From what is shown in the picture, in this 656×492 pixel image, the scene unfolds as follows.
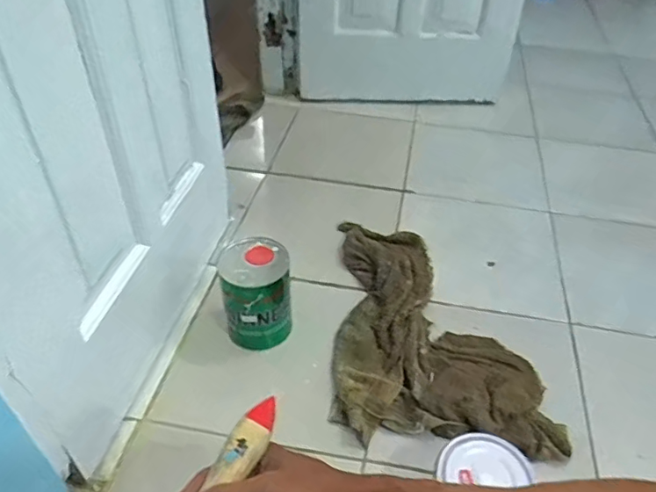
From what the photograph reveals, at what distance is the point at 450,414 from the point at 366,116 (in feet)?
2.831

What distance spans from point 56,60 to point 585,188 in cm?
111.0

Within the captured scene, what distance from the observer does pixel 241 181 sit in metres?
1.138

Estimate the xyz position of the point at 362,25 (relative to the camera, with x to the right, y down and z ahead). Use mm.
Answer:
(80, -513, 1252)

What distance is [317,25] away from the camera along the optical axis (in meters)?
1.262

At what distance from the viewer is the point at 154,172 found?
71.6cm

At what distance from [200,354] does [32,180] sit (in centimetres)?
44.3

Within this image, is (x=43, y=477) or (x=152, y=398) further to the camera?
(x=152, y=398)

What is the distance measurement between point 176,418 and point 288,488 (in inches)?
21.02

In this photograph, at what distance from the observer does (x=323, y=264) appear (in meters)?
1.256

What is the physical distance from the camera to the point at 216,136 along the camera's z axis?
887 mm

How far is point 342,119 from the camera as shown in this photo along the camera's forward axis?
54.73 inches

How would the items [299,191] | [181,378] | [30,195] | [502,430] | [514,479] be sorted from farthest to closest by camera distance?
1. [299,191]
2. [181,378]
3. [502,430]
4. [514,479]
5. [30,195]

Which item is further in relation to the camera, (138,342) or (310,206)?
(310,206)

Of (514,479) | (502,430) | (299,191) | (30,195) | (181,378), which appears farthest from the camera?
(299,191)

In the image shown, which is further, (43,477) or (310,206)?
(310,206)

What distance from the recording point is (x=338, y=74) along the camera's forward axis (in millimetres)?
1347

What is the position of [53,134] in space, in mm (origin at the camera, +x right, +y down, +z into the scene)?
(-250, -101, 505)

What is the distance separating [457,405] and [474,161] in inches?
28.95

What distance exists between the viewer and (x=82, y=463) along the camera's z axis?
62.8 cm

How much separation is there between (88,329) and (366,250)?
0.462 metres

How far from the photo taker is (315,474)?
377mm

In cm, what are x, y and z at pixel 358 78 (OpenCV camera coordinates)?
(7.7, -41.6, 134.0)
